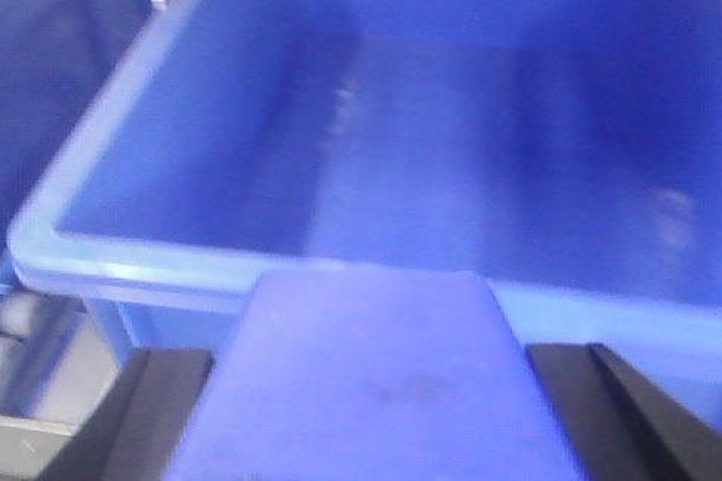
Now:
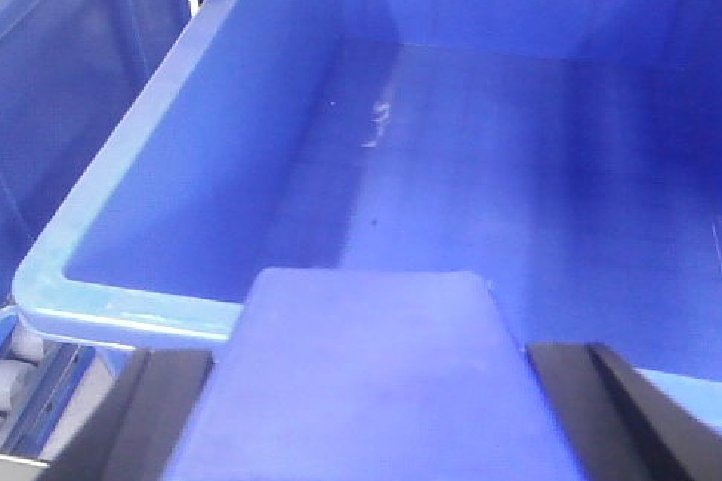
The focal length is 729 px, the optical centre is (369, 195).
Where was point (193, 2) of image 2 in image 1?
[158, 1]
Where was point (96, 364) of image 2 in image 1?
[81, 335]
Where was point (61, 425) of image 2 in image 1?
[51, 390]
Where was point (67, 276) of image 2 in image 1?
[59, 233]
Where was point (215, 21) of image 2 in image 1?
[184, 11]
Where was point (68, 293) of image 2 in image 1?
[61, 248]
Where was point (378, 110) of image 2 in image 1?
[339, 96]
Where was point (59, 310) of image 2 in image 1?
[56, 264]
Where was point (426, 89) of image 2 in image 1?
[384, 78]
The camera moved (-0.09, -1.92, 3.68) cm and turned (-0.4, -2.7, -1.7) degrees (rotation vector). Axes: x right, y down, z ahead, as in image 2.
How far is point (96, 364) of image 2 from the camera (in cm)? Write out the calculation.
Match in image 1: (81, 335)
Lens distortion: small
With the camera's turn undone = (81, 335) rotated by (0.4, 2.7, 1.7) degrees = (117, 319)
Disparity in y = 319 − 364 = -45 px
Pixels from centre = 319 − 195 = 124 px
Depth = (focal length × move down − pixels from centre × move ahead) ÷ disparity = (729 × (-1.92) − 124 × 3.68) ÷ (-45) = (-1399.68 − 456.32) ÷ (-45) = -1856 ÷ (-45) = 41.2 cm
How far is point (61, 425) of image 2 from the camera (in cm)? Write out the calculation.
Match in image 1: (51, 390)
Lens distortion: small
With the camera's turn undone = (51, 390) rotated by (0.4, 2.7, 1.7) degrees = (86, 372)
Disparity in y = 372 − 425 = -53 px
Pixels from centre = 372 − 195 = 177 px
Depth = (focal length × move down − pixels from centre × move ahead) ÷ disparity = (729 × (-1.92) − 177 × 3.68) ÷ (-53) = (-1399.68 − 651.36) ÷ (-53) = -2051.04 ÷ (-53) = 38.7 cm
